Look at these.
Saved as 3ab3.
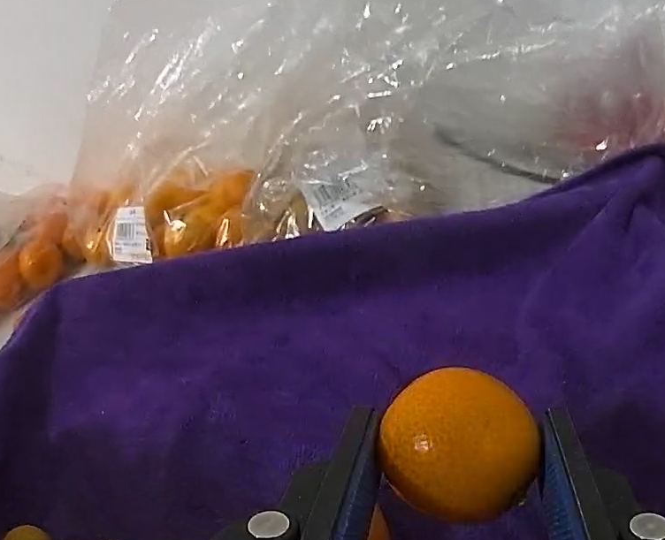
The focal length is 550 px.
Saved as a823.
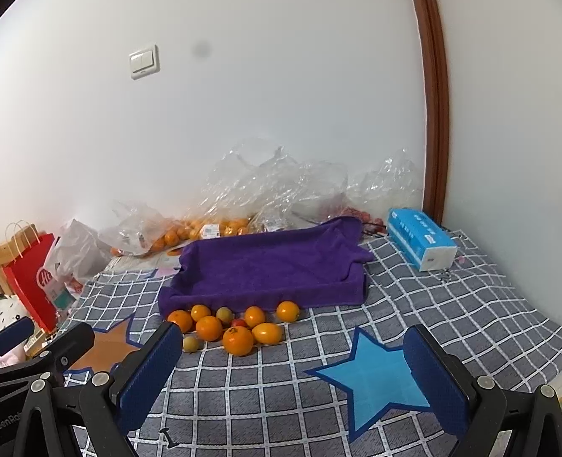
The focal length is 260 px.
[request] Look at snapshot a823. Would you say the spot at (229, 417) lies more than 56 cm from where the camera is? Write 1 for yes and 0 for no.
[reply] 0
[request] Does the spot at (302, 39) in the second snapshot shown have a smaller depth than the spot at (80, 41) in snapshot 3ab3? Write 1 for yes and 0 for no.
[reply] 0
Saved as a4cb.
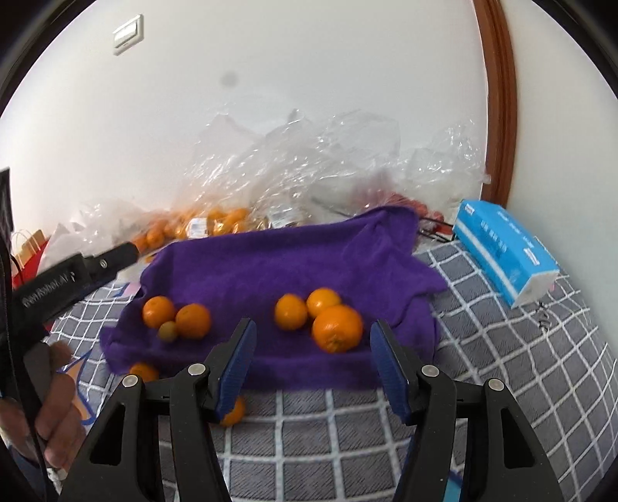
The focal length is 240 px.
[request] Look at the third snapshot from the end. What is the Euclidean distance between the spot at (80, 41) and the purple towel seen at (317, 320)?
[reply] 32.2 cm
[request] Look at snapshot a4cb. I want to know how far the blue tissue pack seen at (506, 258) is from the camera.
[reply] 20.4 cm
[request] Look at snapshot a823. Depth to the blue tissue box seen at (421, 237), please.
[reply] 43.4 cm
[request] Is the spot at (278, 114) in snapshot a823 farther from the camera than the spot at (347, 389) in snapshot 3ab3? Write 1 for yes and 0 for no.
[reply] 1
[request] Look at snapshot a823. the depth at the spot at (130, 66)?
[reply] 53.2 cm
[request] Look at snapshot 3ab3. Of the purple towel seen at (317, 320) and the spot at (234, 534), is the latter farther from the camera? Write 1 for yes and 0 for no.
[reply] 0
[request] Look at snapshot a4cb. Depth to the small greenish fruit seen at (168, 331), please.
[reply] 21.6 cm
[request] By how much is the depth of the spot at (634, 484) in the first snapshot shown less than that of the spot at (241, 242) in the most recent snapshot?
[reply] 19.8 cm
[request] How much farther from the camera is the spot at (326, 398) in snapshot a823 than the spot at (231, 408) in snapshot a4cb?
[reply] 18.1 cm
